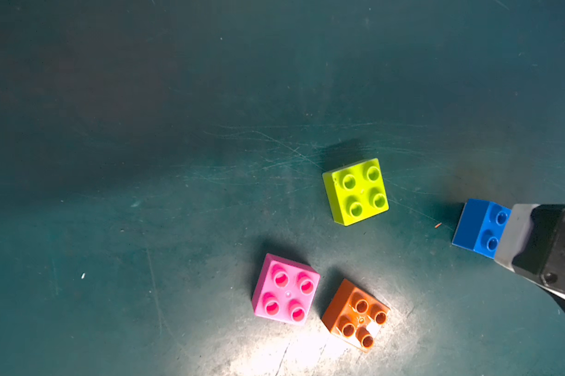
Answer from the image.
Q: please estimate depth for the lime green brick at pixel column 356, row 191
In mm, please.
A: 187 millimetres.
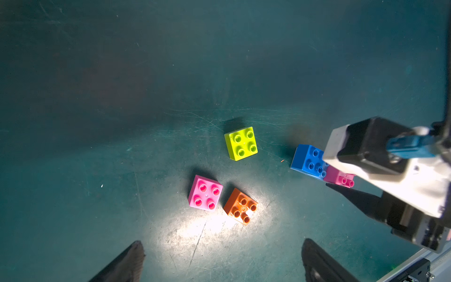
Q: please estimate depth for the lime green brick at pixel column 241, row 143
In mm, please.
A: 187 millimetres.
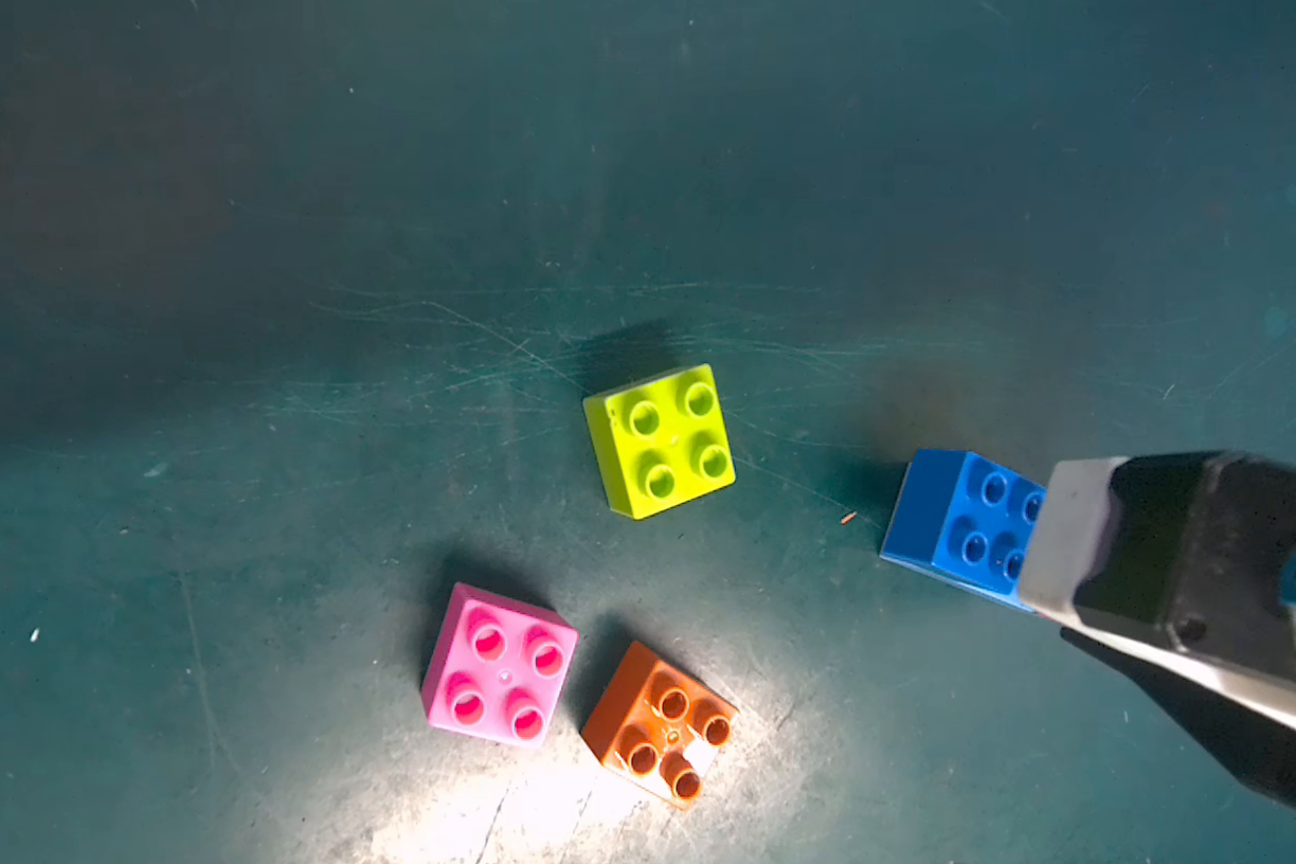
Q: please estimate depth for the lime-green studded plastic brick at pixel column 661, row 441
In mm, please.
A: 186 millimetres.
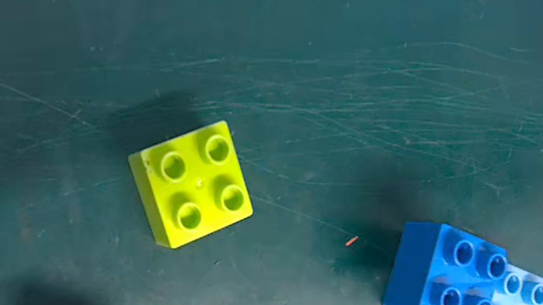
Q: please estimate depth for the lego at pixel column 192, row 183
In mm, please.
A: 179 millimetres.
